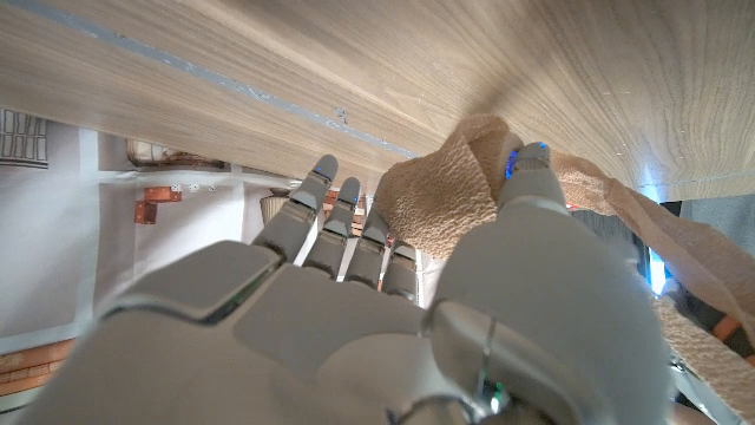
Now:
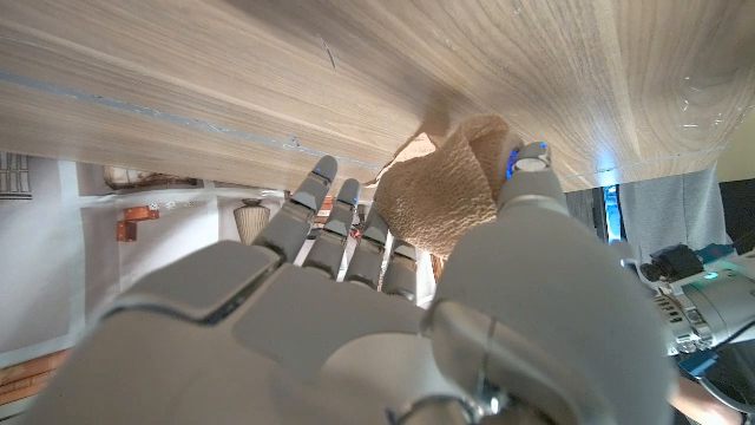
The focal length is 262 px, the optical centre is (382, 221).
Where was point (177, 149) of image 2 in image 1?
[207, 121]
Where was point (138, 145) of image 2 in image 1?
[165, 113]
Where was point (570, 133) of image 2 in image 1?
[677, 125]
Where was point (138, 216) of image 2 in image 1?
[159, 197]
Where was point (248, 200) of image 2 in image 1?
[276, 189]
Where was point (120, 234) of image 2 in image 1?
[139, 215]
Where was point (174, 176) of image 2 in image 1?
[200, 157]
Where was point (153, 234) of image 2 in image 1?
[174, 218]
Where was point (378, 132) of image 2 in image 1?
[442, 110]
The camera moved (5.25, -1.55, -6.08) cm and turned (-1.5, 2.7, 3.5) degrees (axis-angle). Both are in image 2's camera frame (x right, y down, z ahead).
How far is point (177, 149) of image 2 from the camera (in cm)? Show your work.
Same point in image 1: (207, 121)
Lens distortion: small, but non-square pixels can throw off triangulation
Estimated depth ≈ 38.2 cm
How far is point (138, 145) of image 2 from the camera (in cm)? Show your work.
Same point in image 1: (165, 113)
Lens distortion: small, but non-square pixels can throw off triangulation
Estimated depth ≈ 36.4 cm
